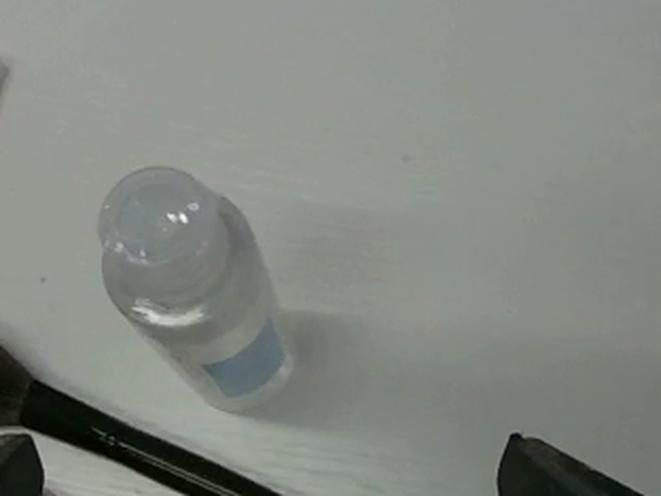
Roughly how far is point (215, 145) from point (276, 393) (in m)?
0.105

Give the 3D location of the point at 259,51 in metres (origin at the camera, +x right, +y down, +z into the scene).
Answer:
(-0.030, -0.080, 0.351)

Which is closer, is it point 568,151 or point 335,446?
point 335,446

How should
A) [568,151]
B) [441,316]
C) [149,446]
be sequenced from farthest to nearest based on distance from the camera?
[568,151] → [441,316] → [149,446]

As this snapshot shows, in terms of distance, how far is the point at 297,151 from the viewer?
1.085 ft

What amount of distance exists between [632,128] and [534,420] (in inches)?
4.65

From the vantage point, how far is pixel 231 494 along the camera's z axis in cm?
26.8

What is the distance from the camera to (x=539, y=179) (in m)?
0.318

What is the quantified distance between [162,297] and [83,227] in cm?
13.8

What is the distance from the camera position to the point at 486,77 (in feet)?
1.107

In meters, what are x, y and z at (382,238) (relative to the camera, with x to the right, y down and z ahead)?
(0.019, -0.003, 0.313)

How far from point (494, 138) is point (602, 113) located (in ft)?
0.135

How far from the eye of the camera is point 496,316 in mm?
297

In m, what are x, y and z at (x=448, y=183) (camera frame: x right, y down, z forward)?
(0.043, -0.023, 0.320)

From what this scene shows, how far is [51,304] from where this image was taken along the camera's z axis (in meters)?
0.312

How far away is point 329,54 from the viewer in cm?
34.8

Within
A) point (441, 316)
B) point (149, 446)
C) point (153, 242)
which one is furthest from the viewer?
point (441, 316)

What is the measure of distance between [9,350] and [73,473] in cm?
5.5

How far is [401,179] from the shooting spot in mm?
323

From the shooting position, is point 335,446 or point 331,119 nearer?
point 335,446

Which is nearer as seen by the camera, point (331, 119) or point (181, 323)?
point (181, 323)

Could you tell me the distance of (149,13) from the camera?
0.364 metres

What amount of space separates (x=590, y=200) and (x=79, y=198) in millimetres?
194
